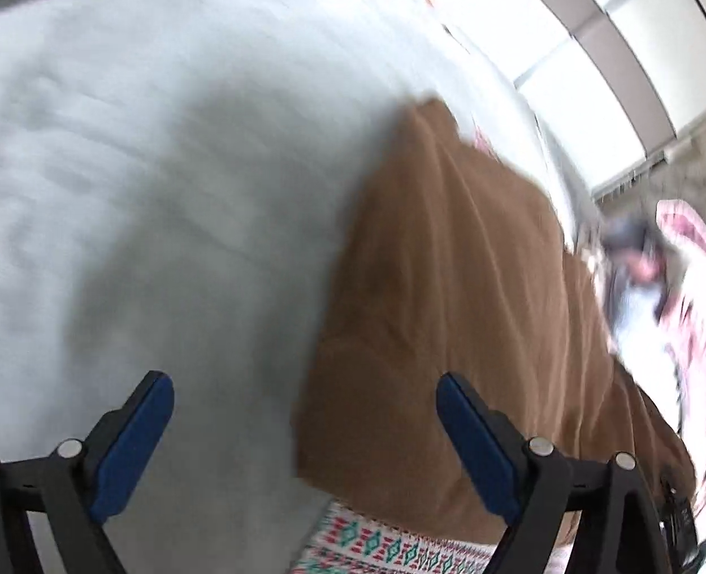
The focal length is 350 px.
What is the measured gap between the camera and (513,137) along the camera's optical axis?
2.147 feet

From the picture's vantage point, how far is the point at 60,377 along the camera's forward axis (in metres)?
0.103

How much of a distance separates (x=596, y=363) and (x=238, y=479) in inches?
16.53

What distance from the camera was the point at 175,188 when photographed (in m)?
0.157

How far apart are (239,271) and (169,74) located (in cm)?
14.4

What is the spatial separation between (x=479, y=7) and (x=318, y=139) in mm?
2171

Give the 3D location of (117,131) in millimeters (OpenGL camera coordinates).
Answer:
(-127, 87, -144)

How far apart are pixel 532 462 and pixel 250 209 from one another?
0.174 meters

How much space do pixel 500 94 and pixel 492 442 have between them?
971 mm

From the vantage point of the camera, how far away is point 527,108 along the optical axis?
3.298ft

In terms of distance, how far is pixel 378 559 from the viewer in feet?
0.524

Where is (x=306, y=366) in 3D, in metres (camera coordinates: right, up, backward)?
(-0.024, -0.043, -0.182)

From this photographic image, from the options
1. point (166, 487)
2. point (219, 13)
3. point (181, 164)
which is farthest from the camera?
point (219, 13)

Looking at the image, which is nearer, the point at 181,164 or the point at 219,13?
the point at 181,164

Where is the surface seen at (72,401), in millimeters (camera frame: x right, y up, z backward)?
(-115, -50, -104)

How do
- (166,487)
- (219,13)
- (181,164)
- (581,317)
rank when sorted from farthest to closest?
(581,317) → (219,13) → (181,164) → (166,487)

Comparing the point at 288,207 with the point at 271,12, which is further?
the point at 271,12

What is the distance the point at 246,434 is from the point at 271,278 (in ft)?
0.270

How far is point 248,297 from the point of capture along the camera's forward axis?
173mm

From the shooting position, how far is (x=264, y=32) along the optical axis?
24.8 centimetres

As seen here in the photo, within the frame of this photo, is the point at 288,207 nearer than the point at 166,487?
No

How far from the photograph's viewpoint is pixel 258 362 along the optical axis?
166mm

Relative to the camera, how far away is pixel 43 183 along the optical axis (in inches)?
4.53
